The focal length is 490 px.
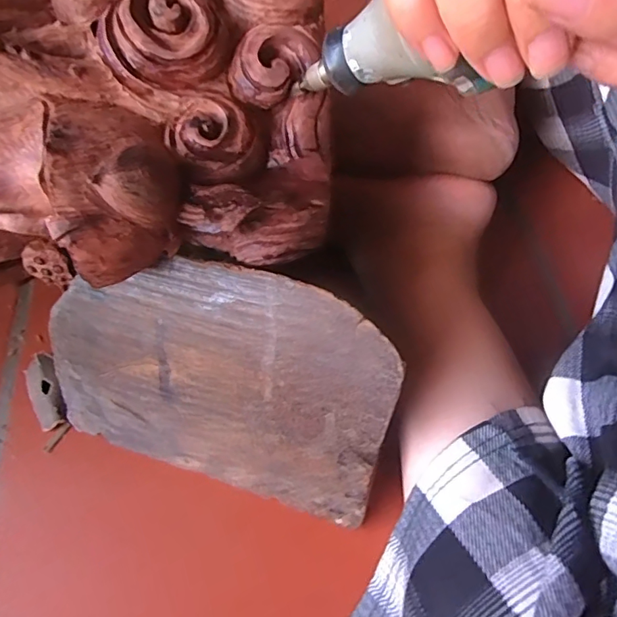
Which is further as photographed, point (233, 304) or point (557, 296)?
point (557, 296)

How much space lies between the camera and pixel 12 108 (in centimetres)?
19.8

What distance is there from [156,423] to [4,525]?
0.387 feet

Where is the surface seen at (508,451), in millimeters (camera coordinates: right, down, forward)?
(95, 68, 231)

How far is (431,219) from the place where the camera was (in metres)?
0.33

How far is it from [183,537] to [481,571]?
18.5cm

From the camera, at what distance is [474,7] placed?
0.404 feet

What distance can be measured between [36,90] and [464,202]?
257mm

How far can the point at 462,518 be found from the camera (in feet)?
0.69

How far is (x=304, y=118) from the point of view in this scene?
217 mm

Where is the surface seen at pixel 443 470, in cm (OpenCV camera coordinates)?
(6.4, 7.7, 23.2)

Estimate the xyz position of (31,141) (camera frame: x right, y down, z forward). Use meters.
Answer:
(-0.107, -0.065, 0.188)

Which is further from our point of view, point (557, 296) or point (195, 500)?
point (557, 296)

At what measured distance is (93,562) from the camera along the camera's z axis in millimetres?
291

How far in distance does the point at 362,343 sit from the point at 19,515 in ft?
0.80

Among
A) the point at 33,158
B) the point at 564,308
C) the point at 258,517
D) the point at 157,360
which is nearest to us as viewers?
the point at 33,158

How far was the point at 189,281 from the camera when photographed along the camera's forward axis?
243 millimetres

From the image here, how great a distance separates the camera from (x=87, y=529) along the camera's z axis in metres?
0.30

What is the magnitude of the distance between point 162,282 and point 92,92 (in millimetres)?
91

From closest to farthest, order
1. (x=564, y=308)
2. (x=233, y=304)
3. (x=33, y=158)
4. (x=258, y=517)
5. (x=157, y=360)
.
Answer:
(x=33, y=158) → (x=233, y=304) → (x=157, y=360) → (x=258, y=517) → (x=564, y=308)

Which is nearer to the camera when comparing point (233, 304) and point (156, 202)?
point (156, 202)

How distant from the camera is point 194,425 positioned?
10.87 inches

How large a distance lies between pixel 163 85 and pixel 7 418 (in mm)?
260
